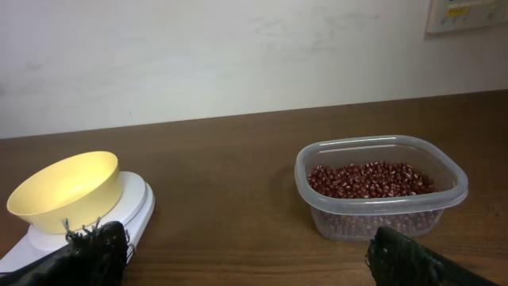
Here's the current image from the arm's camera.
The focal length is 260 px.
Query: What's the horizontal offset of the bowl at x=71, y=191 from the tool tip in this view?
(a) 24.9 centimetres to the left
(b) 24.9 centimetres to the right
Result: (a) 24.9 centimetres to the left
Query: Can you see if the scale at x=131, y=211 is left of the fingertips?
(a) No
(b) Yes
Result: (b) Yes
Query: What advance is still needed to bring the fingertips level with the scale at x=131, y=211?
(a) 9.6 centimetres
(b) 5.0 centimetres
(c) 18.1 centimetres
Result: (c) 18.1 centimetres
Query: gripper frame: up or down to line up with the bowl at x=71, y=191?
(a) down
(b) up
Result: (a) down
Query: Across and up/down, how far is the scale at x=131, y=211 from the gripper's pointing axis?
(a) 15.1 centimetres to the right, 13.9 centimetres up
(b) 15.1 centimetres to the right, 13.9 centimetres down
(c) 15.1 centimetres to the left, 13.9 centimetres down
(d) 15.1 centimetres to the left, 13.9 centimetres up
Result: (c) 15.1 centimetres to the left, 13.9 centimetres down
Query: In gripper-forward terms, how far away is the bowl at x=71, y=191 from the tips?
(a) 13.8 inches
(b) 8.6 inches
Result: (b) 8.6 inches
